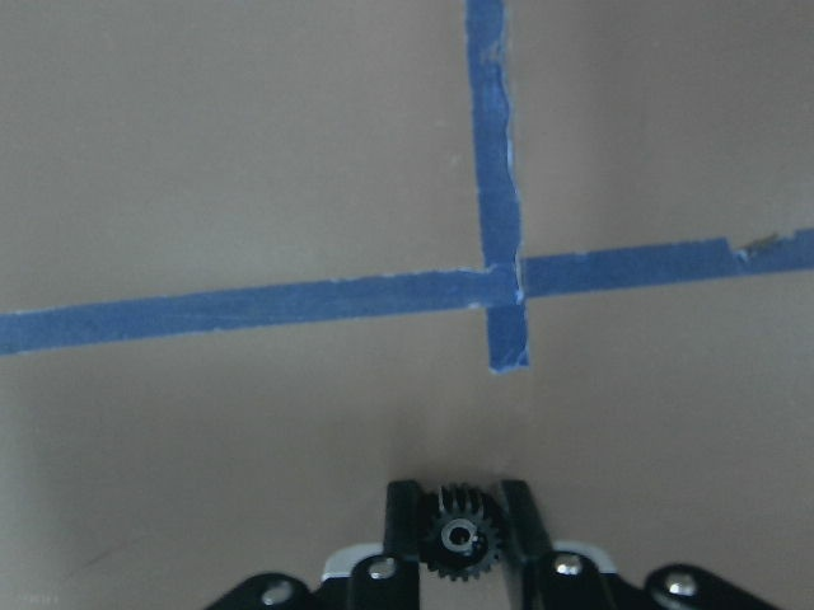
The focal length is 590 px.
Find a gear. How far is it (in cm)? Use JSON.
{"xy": [462, 540], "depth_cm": 13.3}
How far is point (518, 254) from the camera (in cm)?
14.2
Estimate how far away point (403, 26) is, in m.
0.133
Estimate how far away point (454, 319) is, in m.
0.145
